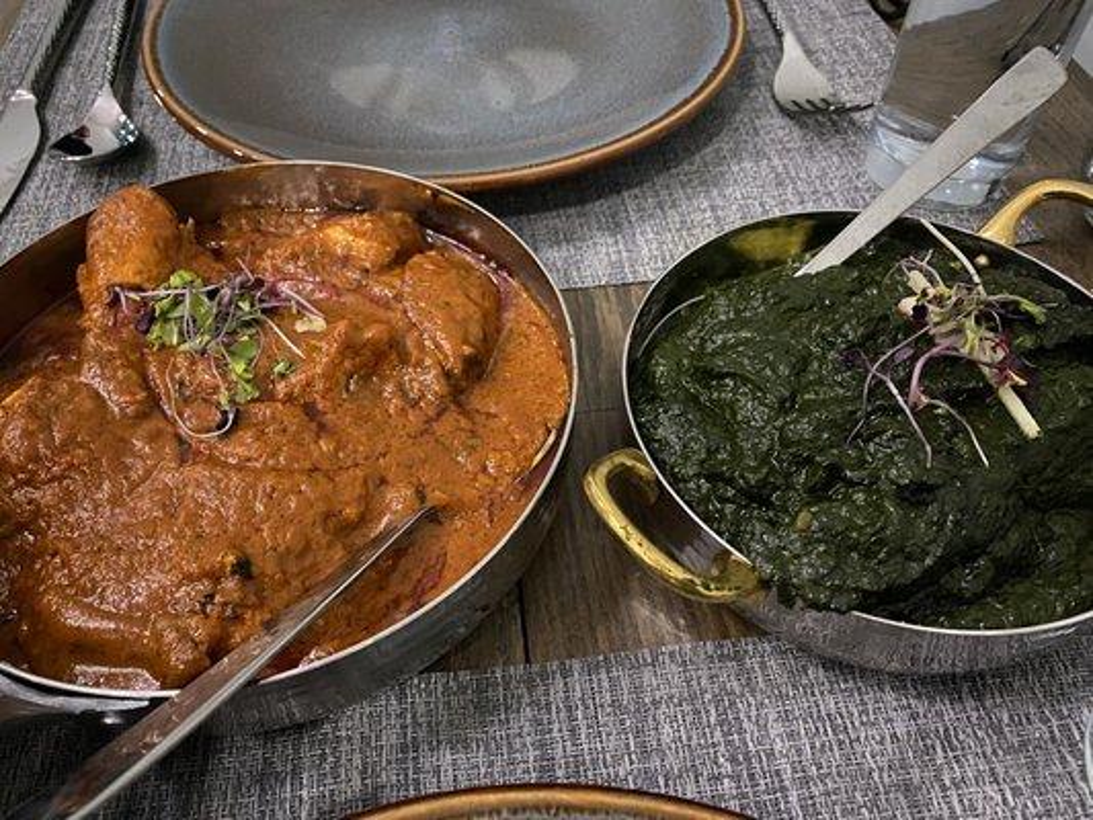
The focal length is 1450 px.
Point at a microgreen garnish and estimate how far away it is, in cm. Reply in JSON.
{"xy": [954, 339], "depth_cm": 46.0}
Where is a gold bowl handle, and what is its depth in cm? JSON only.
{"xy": [649, 550], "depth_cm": 43.3}
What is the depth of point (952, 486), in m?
0.440
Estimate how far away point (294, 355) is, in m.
0.497
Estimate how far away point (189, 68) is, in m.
0.629
